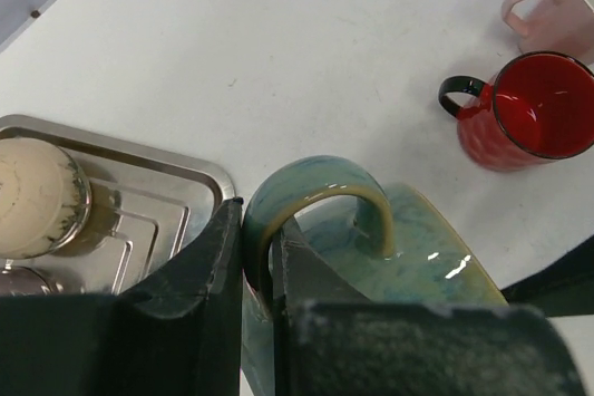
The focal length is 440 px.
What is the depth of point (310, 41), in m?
0.444
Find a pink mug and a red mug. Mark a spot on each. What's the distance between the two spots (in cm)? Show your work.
Pink mug: at (583, 19), depth ~ 33.4 cm
Red mug: at (538, 113), depth ~ 41.1 cm
Gap in the image plane ~ 6.5 cm
Depth gap = 41.1 - 33.4 = 7.7 cm
Straight-line distance = sqrt(gap in the image plane**2 + depth gap**2) = sqrt(6.5**2 + 7.7**2) = 10.1 cm
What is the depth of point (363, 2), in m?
0.451
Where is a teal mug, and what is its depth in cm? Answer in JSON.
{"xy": [387, 242], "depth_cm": 13.6}
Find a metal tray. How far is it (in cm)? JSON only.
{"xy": [155, 198], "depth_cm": 41.6}
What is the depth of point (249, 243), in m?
0.106
